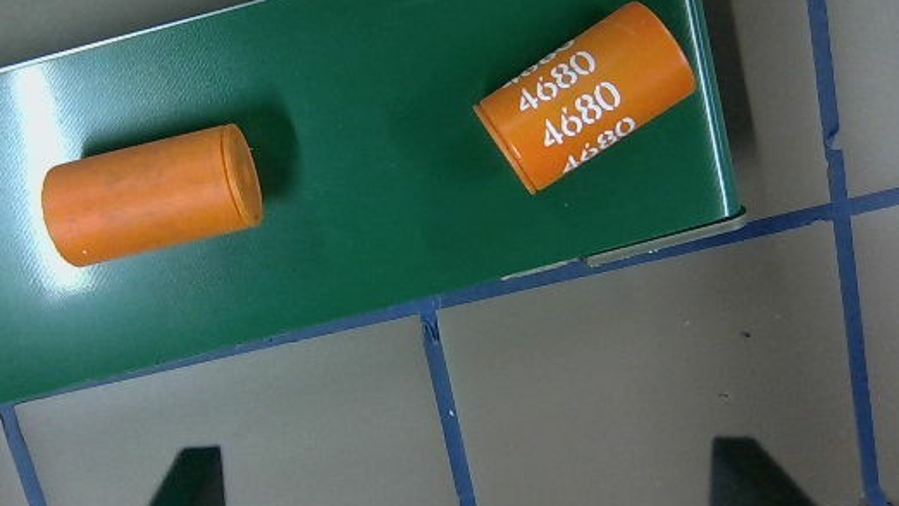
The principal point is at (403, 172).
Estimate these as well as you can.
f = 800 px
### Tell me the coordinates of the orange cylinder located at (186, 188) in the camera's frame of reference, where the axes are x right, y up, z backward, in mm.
(-91, -7, -337)

